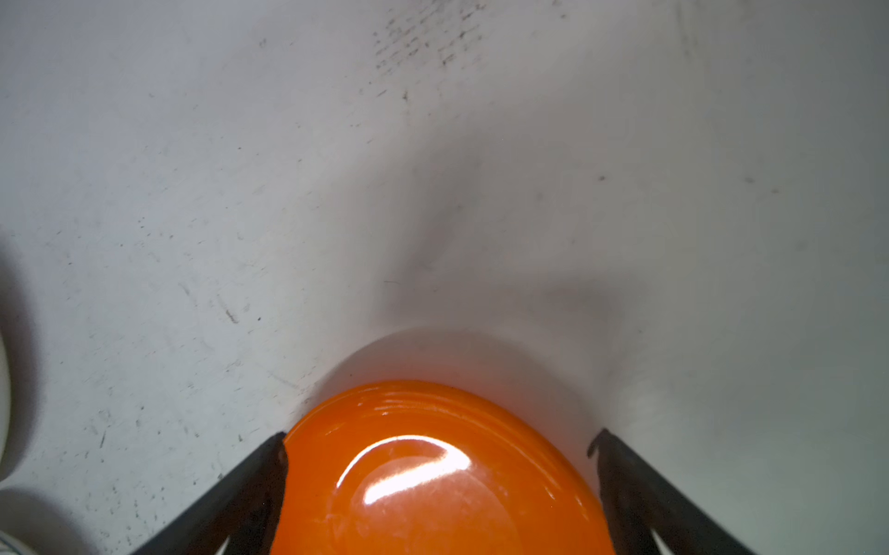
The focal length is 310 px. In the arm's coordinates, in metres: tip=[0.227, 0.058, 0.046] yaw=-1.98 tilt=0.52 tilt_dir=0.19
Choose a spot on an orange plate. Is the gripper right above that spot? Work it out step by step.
Orange plate: pixel (433, 480)
Going straight down, the gripper lands at: (462, 407)
Offset right in the picture ≈ -0.012 m
Offset up in the picture ≈ -0.031 m
Picture right, in the arm's axes = (cos(yaw), sin(yaw)) = (cos(-1.98), sin(-1.98)) = (-0.398, -0.917)
Picture up, in the arm's axes = (-sin(yaw), cos(yaw)) = (0.917, -0.398)
Move = offset right · picture right + offset up · picture up = -0.012 · (-0.398, -0.917) + (-0.031) · (0.917, -0.398) = (-0.024, 0.023) m
Goal = tip + move = (0.227, 0.058) + (-0.024, 0.023) = (0.203, 0.081) m
Length of the move = √((-0.024)² + 0.023²) = 0.033 m
Lined up (within 0.02 m)? 0.033 ≥ 0.02, so no
